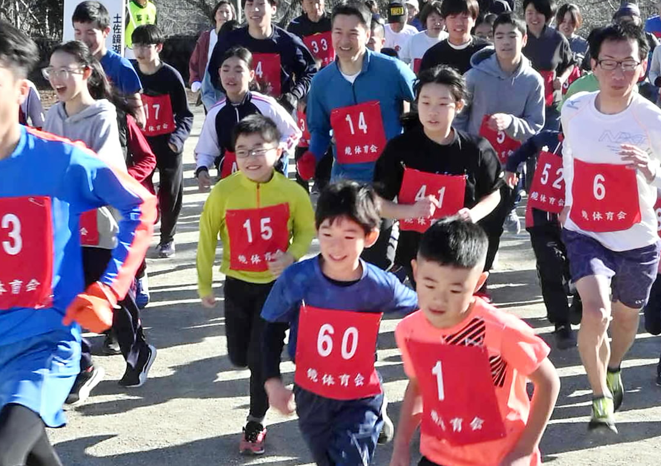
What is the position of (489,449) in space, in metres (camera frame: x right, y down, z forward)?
(0.47, 0.63, 3.67)

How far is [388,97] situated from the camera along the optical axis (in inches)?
284

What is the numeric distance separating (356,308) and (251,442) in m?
1.55

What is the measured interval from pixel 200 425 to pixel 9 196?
2632 millimetres

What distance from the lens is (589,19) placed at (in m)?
25.6

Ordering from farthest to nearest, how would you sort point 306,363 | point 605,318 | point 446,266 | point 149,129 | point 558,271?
point 149,129
point 558,271
point 605,318
point 306,363
point 446,266

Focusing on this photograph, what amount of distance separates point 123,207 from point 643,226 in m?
2.80

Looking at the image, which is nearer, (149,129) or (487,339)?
(487,339)

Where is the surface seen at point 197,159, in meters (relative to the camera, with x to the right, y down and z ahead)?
(-0.83, -0.46, 7.74)

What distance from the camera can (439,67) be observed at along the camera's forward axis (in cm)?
632

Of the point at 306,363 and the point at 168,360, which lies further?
the point at 168,360

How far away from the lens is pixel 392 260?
8558mm

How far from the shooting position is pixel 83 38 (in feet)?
25.6

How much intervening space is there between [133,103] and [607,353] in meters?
3.11

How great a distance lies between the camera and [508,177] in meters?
6.61

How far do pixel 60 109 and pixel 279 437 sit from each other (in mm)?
2176

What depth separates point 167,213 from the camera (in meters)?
9.64

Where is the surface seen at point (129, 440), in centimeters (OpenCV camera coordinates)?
(-98, 100, 604)

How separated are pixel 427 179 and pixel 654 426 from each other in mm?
1663

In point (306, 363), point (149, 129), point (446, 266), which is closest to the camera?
point (446, 266)

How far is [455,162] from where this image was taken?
6218mm

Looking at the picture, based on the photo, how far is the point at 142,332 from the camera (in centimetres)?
699

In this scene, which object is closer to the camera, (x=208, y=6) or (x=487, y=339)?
(x=487, y=339)
